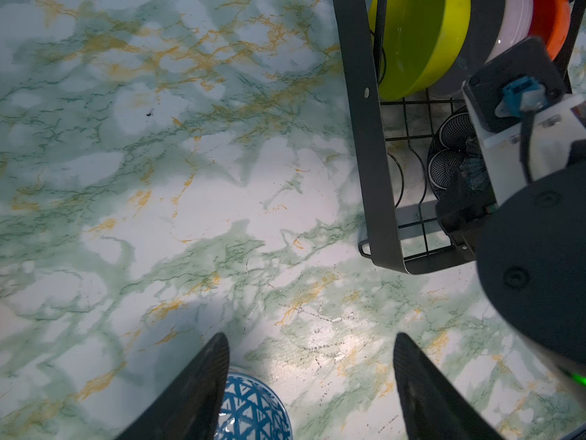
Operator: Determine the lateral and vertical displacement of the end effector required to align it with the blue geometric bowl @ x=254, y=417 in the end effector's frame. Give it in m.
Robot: left: 0.045 m, down: 0.163 m
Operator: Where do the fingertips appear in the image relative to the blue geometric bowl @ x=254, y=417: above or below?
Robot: above
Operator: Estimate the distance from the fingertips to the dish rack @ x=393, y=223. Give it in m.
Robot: 0.140 m
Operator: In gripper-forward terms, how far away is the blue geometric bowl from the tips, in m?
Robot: 0.052 m
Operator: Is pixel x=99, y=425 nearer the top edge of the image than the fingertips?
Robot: no
